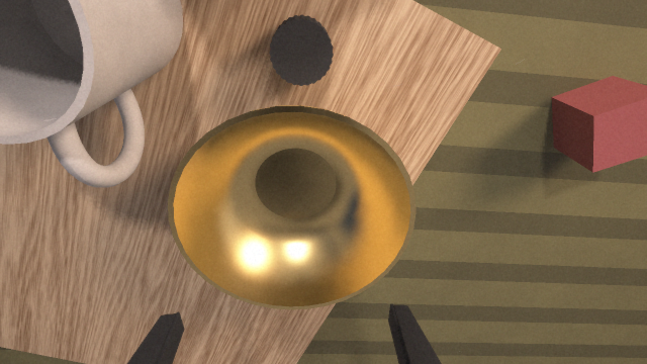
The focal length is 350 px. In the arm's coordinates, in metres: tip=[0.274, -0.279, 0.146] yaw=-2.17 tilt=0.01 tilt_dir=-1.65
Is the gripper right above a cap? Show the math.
Cap: at (301, 51)
Going straight down, the gripper lands at: (293, 173)
Offset right in the image ≈ 0.009 m
Offset up in the image ≈ 0.080 m
Image right, in the arm's axes = (cos(yaw), sin(yaw)) = (cos(-2.17), sin(-2.17)) = (-0.564, -0.826)
Image up, in the arm's axes = (-sin(yaw), cos(yaw)) = (0.826, -0.564)
Move = offset right × image right + offset up × image up = 0.009 × (-0.564, -0.826) + 0.080 × (0.826, -0.564) = (0.061, -0.053) m
New position = tip + move = (0.274, -0.279) + (0.061, -0.053) = (0.335, -0.332) m
Length of the move = √(0.061² + (-0.053)²) = 0.081 m
Lined up (within 0.02 m)? 0.081 ≥ 0.02, so no
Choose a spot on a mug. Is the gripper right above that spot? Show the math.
Mug: at (57, 72)
Going straight down, the gripper lands at: (293, 173)
Offset right in the image ≈ -0.113 m
Offset up in the image ≈ 0.071 m
Image right, in the arm's axes = (cos(yaw), sin(yaw)) = (cos(-2.17), sin(-2.17)) = (-0.564, -0.826)
Image up, in the arm's axes = (-sin(yaw), cos(yaw)) = (0.826, -0.564)
Move = offset right × image right + offset up × image up = -0.113 × (-0.564, -0.826) + 0.071 × (0.826, -0.564) = (0.122, 0.053) m
New position = tip + move = (0.274, -0.279) + (0.122, 0.053) = (0.396, -0.226) m
Length of the move = √(0.122² + 0.053²) = 0.133 m
Lined up (within 0.02 m)? 0.133 ≥ 0.02, so no
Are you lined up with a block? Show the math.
Block: at (602, 122)
Going straight down, the gripper lands at: (293, 173)
Offset right in the image ≈ 0.171 m
Offset up in the image ≈ 0.042 m
Image right, in the arm's axes = (cos(yaw), sin(yaw)) = (cos(-2.17), sin(-2.17)) = (-0.564, -0.826)
Image up, in the arm's axes = (-sin(yaw), cos(yaw)) = (0.826, -0.564)
Move = offset right × image right + offset up × image up = 0.171 × (-0.564, -0.826) + 0.042 × (0.826, -0.564) = (-0.062, -0.165) m
New position = tip + move = (0.274, -0.279) + (-0.062, -0.165) = (0.212, -0.444) m
Length of the move = √((-0.062)² + (-0.165)²) = 0.176 m
Lined up (within 0.02 m)? 0.176 ≥ 0.02, so no
